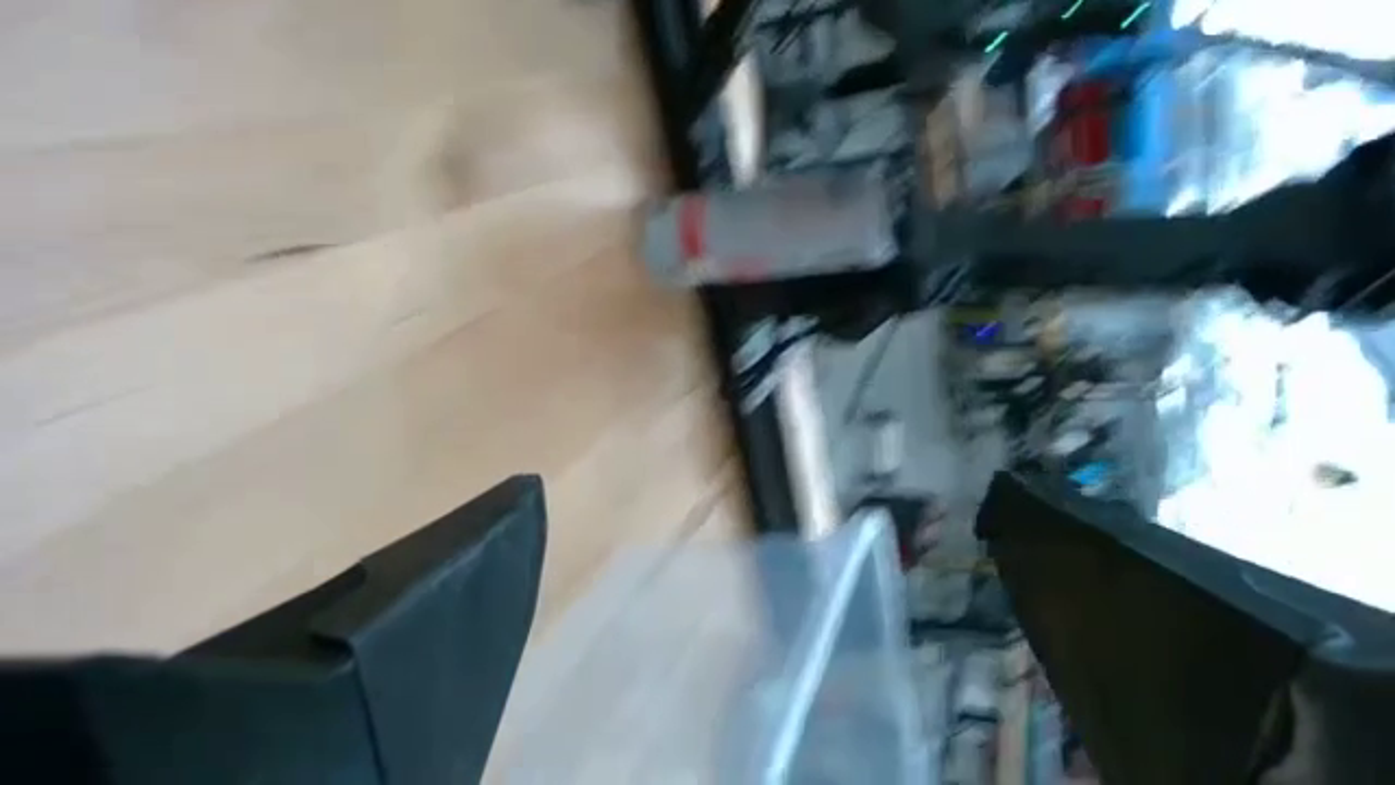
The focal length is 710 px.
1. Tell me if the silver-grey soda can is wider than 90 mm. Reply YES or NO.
NO
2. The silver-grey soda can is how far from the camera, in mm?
about 402 mm
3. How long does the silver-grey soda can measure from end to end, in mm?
about 145 mm
